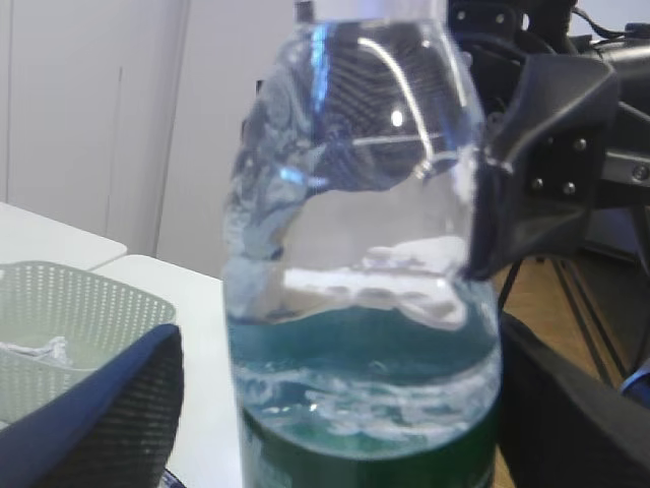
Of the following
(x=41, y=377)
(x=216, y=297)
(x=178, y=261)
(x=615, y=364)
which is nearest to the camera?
(x=41, y=377)

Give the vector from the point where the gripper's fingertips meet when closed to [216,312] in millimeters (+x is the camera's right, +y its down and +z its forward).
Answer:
(-161, 93, 610)

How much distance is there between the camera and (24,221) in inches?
34.62

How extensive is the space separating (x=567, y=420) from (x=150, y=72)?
1747mm

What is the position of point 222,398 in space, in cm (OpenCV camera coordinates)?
(-11.6, 19.3, 56.7)

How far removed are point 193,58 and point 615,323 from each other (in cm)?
260.8

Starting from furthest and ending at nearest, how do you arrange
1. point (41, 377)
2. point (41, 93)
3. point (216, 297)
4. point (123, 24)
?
point (123, 24)
point (41, 93)
point (216, 297)
point (41, 377)

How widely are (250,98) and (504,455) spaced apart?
64.99 inches

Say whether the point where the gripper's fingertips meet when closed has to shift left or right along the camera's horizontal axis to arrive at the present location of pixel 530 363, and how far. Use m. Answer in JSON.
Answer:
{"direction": "right", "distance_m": 0.037}

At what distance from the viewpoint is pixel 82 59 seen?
4.446ft

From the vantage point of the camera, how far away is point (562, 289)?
320.8 centimetres

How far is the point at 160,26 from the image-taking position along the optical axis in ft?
5.271

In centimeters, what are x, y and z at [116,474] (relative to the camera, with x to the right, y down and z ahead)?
(-3.6, 4.3, 8.7)

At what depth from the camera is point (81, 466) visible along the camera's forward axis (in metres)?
0.075

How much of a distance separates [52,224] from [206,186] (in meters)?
0.935

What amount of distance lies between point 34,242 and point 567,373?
0.888 m

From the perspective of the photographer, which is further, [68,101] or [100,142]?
[100,142]

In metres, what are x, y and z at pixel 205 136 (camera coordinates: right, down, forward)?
(-0.421, -0.319, 1.761)

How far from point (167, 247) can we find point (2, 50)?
0.949 m

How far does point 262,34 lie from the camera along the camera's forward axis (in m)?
1.594

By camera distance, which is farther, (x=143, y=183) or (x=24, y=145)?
(x=143, y=183)

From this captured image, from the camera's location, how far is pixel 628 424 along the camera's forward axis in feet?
0.250

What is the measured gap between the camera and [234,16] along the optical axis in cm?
161.3

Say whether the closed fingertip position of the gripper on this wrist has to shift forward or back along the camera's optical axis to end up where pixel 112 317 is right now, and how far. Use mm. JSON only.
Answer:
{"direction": "forward", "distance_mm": 461}

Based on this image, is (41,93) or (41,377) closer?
(41,377)

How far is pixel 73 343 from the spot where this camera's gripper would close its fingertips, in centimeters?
56.8

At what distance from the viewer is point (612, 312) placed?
297.9cm
